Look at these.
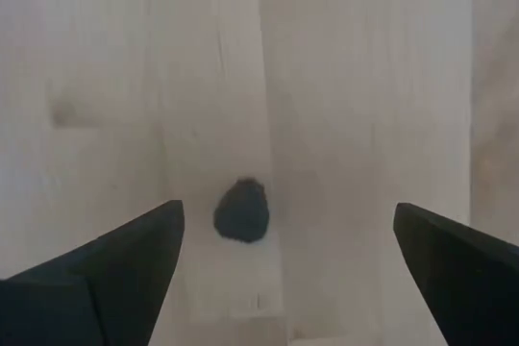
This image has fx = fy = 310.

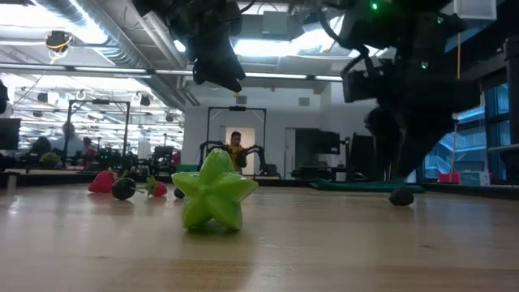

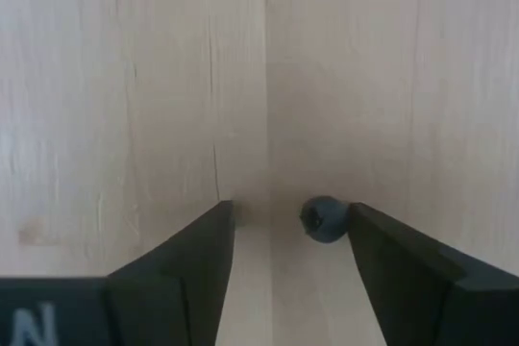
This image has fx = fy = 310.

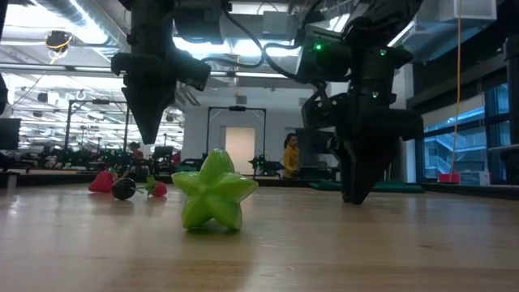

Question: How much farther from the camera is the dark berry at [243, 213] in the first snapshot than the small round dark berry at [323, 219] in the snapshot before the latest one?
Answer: 0.050 meters

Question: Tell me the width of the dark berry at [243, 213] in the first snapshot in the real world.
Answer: about 0.024 meters

